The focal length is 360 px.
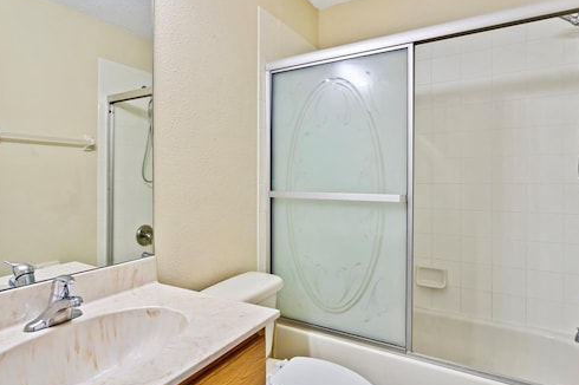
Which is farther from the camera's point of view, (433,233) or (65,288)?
(433,233)

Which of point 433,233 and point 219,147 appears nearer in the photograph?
point 219,147

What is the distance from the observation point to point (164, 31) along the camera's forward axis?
4.15ft

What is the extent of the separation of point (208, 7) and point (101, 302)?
121 cm

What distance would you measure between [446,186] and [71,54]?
2145mm

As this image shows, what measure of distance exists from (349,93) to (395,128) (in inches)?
11.3

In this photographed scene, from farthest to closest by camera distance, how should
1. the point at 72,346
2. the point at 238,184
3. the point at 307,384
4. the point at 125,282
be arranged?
the point at 238,184
the point at 307,384
the point at 125,282
the point at 72,346

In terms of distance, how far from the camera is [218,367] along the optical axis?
2.53 feet

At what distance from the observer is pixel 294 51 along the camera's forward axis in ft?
7.19

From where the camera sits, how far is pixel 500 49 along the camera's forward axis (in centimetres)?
218

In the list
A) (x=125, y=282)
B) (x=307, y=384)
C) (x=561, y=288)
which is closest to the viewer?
(x=125, y=282)

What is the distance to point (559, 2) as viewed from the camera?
1.34 metres

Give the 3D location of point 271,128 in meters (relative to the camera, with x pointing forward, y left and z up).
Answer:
(1.96, 0.11, 0.35)

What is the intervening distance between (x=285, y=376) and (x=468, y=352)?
1352mm

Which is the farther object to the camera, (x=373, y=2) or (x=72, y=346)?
(x=373, y=2)

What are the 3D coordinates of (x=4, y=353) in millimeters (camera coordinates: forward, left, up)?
(696, 584, -330)

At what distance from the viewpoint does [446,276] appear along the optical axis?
2350 mm

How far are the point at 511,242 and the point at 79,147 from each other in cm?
227

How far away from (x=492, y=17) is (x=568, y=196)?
1.16 meters

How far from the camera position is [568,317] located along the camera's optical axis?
6.75 feet

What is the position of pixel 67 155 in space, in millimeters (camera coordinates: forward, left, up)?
(968, 631, 106)

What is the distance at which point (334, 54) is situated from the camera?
5.81 ft

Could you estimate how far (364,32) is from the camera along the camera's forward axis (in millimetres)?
2361
